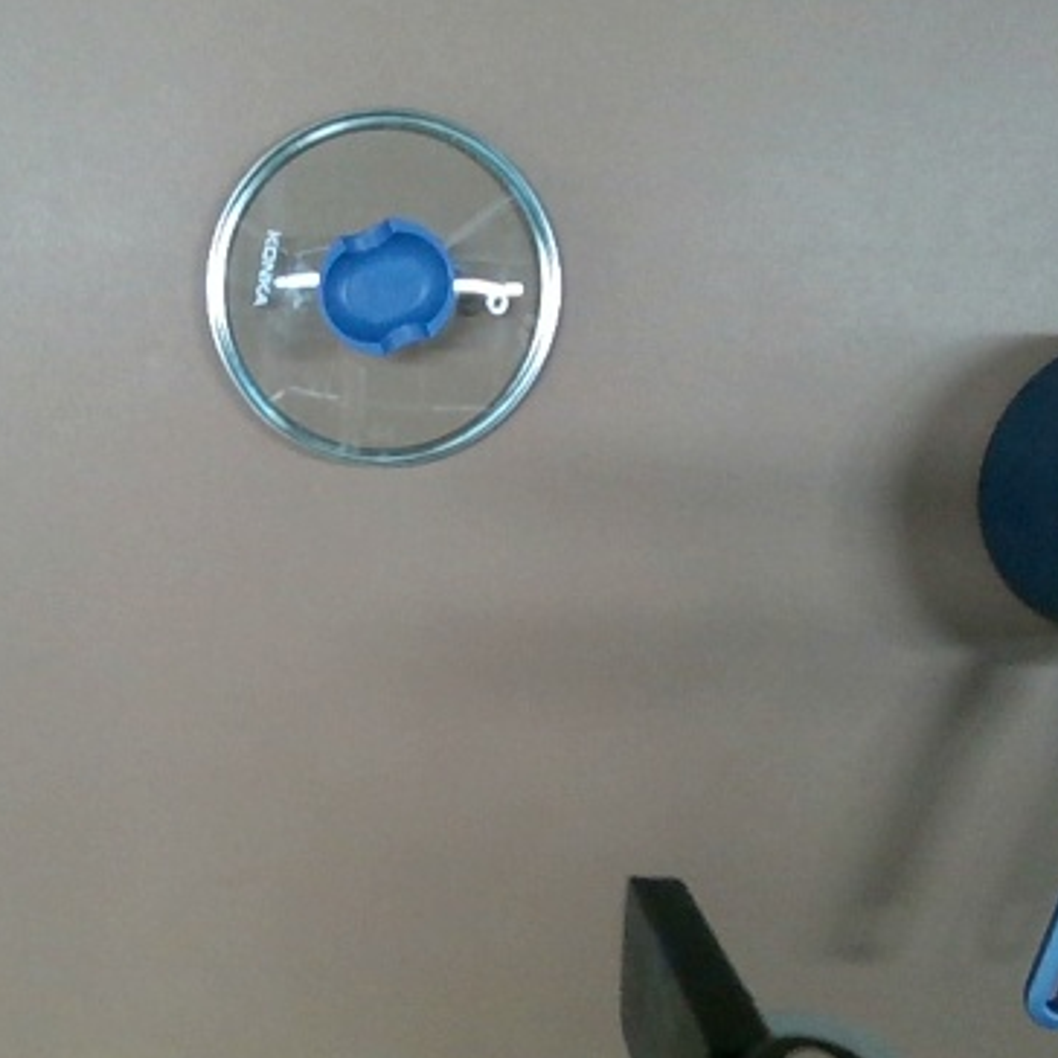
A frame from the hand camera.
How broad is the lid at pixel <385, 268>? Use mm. I'd put it at 174 mm.
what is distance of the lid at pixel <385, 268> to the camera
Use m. Close to 0.51 m.
